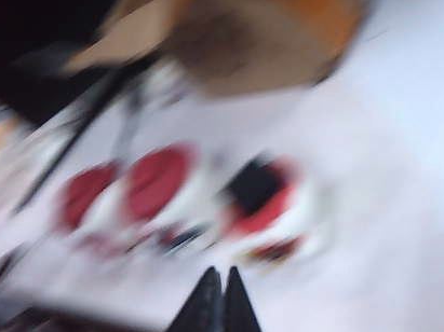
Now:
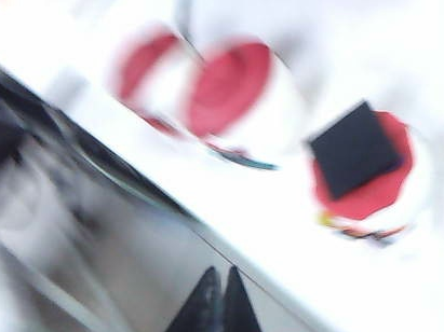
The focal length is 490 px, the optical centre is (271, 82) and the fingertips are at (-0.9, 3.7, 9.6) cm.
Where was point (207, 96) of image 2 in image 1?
[143, 182]
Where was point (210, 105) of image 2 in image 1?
[146, 185]
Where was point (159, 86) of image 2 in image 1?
[102, 207]
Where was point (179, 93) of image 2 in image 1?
[120, 199]
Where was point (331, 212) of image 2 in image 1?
[248, 233]
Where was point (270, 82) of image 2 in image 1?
[193, 165]
